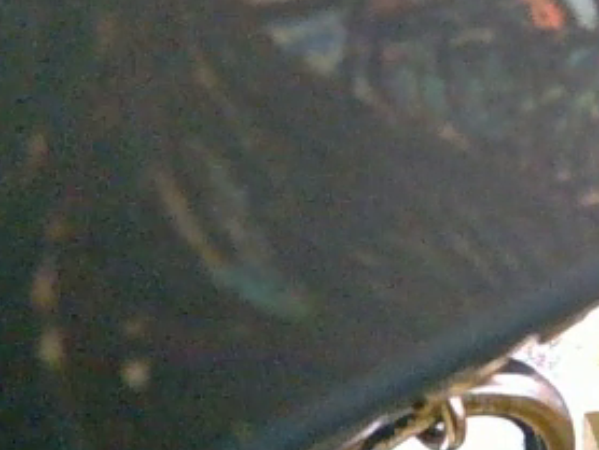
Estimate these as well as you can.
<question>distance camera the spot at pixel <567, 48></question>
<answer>Around 69 mm</answer>
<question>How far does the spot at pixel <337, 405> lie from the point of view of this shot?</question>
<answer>Around 64 mm</answer>
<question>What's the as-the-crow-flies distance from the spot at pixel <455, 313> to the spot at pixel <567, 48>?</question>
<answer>Around 25 mm</answer>
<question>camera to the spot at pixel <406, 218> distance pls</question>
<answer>Around 66 mm</answer>
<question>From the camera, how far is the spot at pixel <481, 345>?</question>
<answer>Around 67 mm</answer>
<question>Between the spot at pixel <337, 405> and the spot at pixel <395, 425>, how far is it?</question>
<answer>Around 22 mm</answer>
